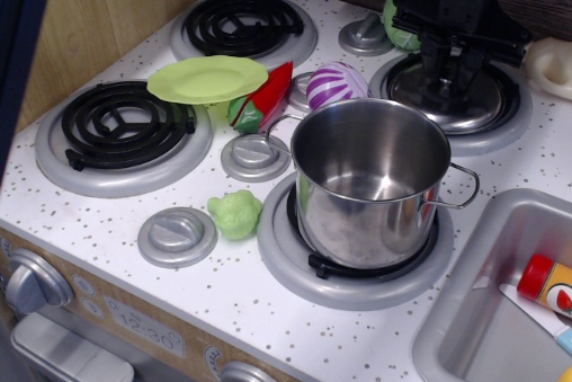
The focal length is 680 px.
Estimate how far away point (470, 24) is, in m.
0.48
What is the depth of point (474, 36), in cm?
50.3
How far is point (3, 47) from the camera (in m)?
0.16
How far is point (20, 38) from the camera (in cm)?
16.4
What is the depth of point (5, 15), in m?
0.16
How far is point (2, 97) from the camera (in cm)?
16.7
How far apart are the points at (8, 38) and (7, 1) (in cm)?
0.9
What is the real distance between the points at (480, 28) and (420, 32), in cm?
5.1
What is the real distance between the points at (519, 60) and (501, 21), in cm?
3.0
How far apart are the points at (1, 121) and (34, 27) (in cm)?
2.4
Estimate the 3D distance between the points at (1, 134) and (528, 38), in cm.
39.2
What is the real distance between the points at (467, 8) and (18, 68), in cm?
35.9
